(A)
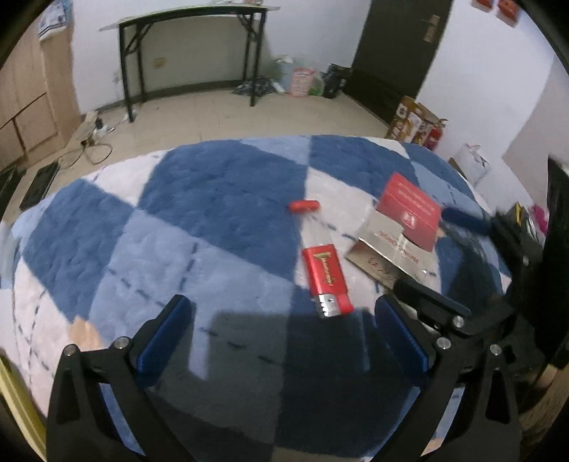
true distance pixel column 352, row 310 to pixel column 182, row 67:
192.9 cm
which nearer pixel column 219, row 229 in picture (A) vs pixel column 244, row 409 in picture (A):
pixel column 244, row 409 in picture (A)
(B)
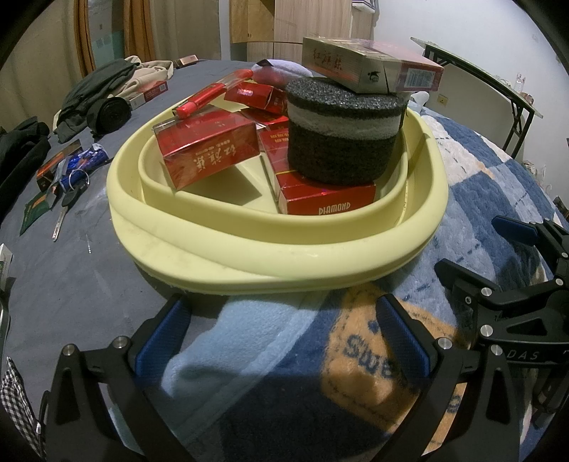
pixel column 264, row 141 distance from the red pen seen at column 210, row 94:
6.2 cm
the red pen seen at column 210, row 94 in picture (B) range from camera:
14.1 cm
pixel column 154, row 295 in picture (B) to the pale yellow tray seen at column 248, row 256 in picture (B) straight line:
7.5 cm
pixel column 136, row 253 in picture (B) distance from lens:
8.5 cm
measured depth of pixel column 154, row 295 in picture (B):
11.0 cm
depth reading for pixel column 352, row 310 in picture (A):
13.1 cm
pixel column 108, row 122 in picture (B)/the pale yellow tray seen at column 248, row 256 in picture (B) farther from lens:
pixel column 108, row 122 in picture (B)
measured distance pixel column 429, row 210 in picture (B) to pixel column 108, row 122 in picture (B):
40.1 cm
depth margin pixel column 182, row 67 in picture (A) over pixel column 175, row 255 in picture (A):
109.4 cm
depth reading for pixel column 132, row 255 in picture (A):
12.3 cm
